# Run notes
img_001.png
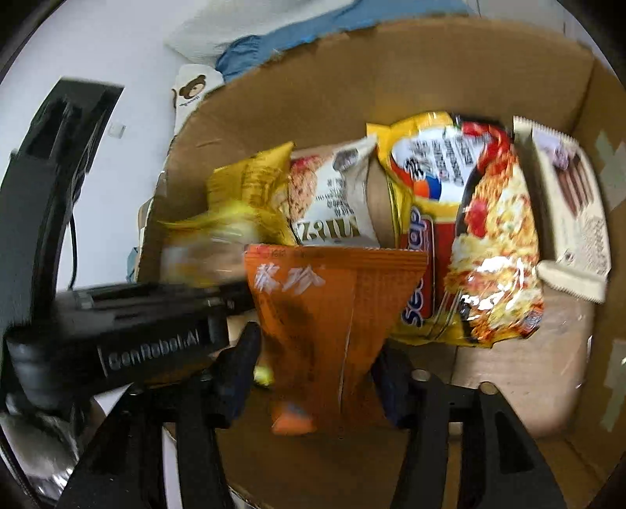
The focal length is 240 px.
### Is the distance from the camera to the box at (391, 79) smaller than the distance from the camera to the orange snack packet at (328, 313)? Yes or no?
No.

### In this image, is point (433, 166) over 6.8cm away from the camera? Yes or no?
Yes.

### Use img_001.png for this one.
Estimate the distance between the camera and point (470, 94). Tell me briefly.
About 10.9cm.

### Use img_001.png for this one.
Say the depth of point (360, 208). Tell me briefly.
About 14.3cm.

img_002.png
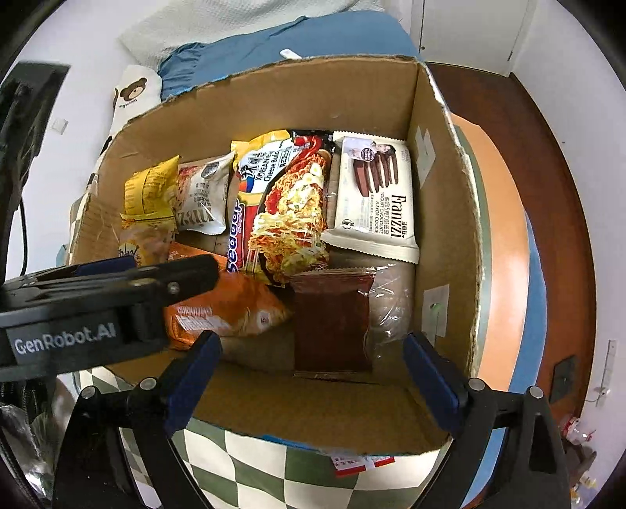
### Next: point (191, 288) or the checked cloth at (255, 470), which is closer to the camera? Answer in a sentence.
I'd say point (191, 288).

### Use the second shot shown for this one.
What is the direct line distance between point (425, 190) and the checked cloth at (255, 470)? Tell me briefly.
Somewhere around 33.1cm.

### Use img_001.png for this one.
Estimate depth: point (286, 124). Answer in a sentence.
The camera is 18.7cm from point (286, 124).

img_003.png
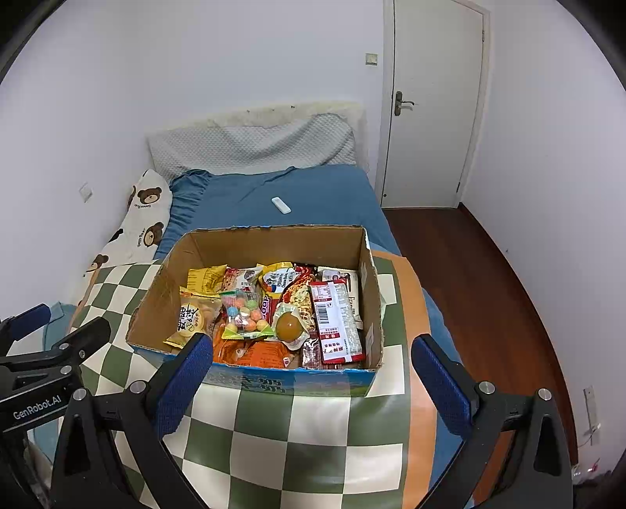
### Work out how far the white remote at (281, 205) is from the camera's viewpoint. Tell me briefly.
About 122.5cm.

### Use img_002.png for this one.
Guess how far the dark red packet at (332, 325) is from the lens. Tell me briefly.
Depth: 17.3cm.

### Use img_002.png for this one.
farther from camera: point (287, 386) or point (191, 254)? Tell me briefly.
Point (191, 254), by depth.

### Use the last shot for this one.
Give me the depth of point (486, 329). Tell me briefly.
Around 110.6cm.

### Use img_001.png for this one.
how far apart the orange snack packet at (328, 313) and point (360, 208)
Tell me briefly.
Roughly 7.9cm.

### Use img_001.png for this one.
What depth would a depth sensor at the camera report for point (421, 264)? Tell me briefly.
Estimated at 7.8cm.

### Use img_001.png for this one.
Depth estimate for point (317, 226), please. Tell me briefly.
Around 15.1cm.

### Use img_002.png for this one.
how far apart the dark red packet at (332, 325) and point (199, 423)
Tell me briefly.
roughly 21.3cm

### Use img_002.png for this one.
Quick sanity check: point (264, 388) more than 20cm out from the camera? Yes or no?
No.

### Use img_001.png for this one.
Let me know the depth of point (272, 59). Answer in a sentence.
It's about 11.6cm away.

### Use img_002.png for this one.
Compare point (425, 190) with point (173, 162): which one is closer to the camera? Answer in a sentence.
I'd say point (425, 190).

